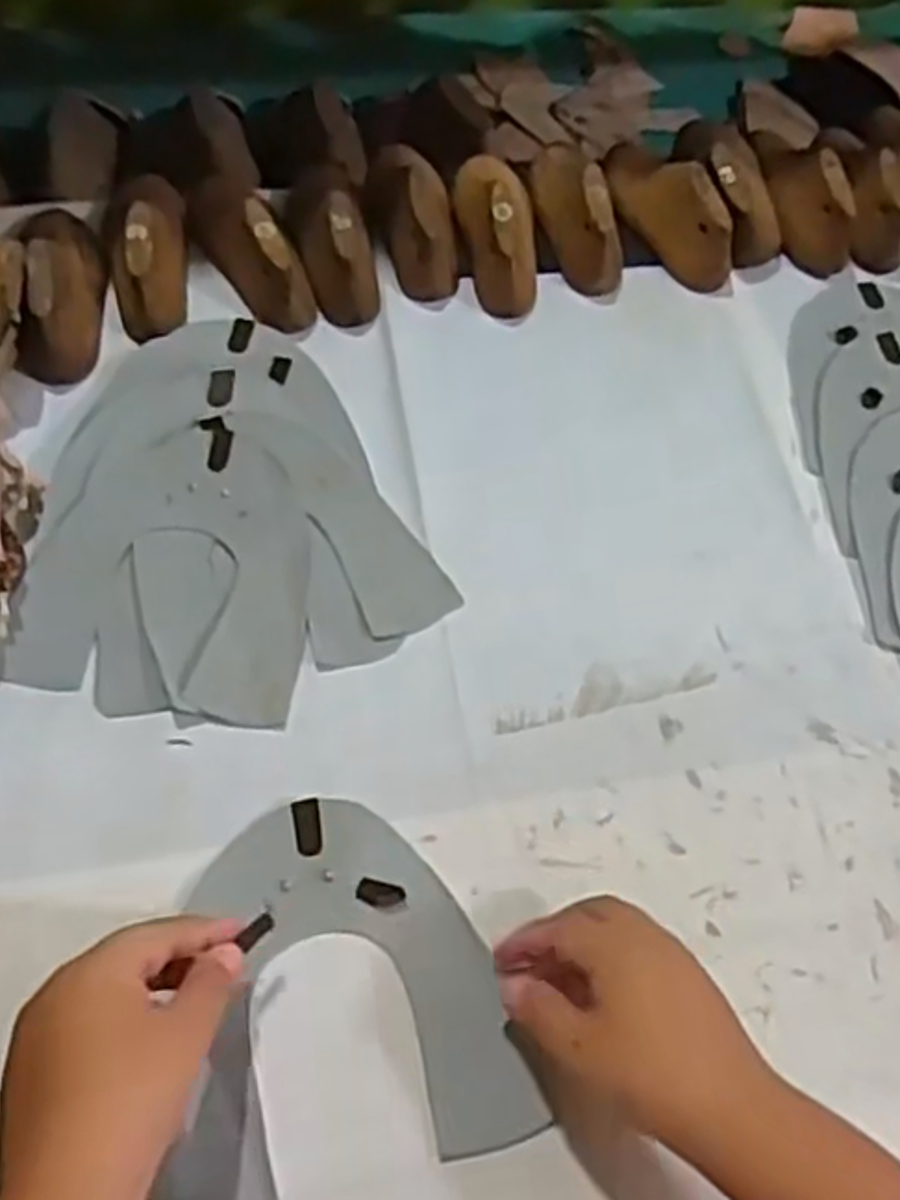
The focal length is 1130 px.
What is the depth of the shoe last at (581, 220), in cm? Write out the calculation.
Edge pixels: (557, 145), (595, 297)
Physical span ≈ 10.5 cm
Span in pixels = √((595 − 557)² + (297 − 145)²) = 157 px
Depth = focal length × physical span / span in pixels = 1130 × 10.5 / 157 = 75.6 cm
